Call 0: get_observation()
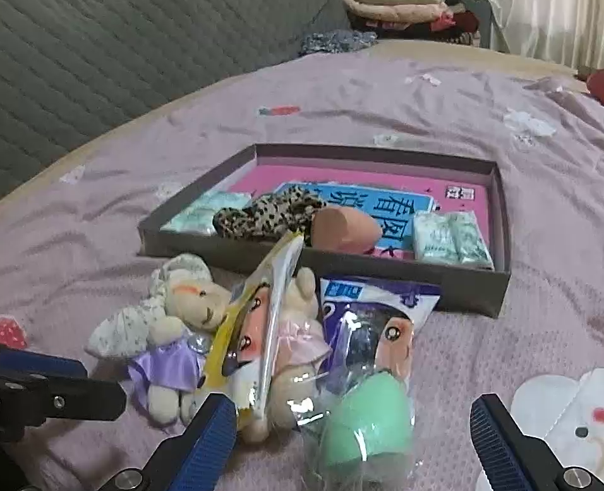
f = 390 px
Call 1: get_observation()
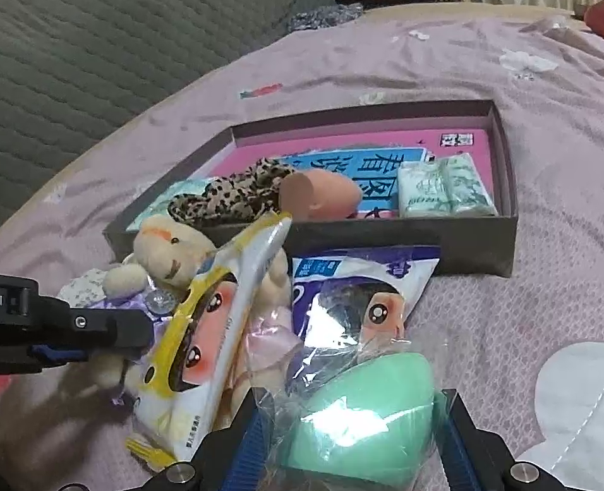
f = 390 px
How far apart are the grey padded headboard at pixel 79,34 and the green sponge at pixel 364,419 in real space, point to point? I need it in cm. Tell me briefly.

About 94.2 cm.

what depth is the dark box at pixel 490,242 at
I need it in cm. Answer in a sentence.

It's roughly 18.0 cm from the lens.

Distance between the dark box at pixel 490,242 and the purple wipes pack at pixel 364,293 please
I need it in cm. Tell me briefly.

Best guess: 7.1 cm.

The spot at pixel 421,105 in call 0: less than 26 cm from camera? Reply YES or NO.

NO

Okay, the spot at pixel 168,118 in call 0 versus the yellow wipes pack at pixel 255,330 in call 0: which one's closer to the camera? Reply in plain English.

Going with the yellow wipes pack at pixel 255,330 in call 0.

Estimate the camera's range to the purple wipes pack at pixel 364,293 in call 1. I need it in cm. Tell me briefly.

Around 17.0 cm.

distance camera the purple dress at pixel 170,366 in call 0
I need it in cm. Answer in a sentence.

I'd say 21.0 cm.

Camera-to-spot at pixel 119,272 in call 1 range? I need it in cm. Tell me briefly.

18.6 cm from the camera.

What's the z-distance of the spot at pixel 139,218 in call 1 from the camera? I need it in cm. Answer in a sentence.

It's about 29.7 cm away.

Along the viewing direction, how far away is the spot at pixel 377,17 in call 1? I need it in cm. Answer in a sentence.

The depth is 128.3 cm.

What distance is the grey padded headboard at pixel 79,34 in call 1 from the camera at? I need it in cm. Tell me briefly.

Estimated at 67.5 cm.

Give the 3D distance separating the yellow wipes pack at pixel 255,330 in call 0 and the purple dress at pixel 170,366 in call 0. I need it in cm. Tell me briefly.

Somewhere around 6.6 cm.

